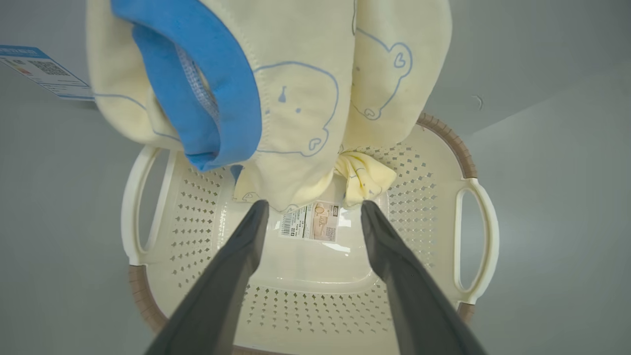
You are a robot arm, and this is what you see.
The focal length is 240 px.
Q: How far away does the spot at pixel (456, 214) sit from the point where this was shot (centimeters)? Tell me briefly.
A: The spot at pixel (456, 214) appears at a camera distance of 21.9 cm.
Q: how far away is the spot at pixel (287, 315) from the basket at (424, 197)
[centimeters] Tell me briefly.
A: The distance separating the basket at (424, 197) and the spot at pixel (287, 315) is roughly 19.1 cm.
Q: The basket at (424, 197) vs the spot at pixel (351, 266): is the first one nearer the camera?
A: yes
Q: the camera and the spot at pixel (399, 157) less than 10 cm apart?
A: no
